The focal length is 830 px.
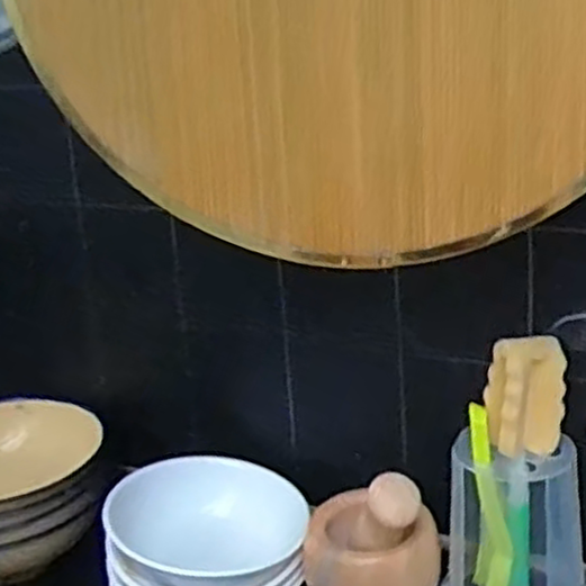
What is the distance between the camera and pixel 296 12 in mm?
491

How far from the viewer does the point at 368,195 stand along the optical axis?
0.516 meters

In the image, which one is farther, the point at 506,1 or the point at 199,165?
the point at 199,165

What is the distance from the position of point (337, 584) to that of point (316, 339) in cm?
20.1

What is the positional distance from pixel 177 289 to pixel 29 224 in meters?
0.168

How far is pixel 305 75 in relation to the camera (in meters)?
0.501

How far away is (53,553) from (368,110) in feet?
1.644

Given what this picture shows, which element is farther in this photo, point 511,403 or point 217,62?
point 511,403

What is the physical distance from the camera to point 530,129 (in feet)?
1.561

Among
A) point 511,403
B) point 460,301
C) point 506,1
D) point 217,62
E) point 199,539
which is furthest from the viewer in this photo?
point 199,539

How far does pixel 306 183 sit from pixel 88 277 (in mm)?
512

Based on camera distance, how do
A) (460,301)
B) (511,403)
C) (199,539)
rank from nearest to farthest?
1. (511,403)
2. (460,301)
3. (199,539)

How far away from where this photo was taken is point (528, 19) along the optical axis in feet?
1.500

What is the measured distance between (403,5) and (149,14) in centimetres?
15.8

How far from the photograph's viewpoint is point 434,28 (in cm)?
46.9

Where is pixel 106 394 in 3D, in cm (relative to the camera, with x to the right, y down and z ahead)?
(-18.9, 10.1, 87.8)

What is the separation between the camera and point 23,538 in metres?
0.740

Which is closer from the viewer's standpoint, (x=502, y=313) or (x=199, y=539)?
(x=502, y=313)

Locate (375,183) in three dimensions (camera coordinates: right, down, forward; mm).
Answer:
(52, -69, 512)

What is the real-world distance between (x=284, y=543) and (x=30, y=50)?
17.89 inches

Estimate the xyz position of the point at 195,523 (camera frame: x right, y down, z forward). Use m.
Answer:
(-0.080, 0.189, 0.720)

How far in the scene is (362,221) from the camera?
522 mm

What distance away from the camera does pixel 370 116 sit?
1.640 feet
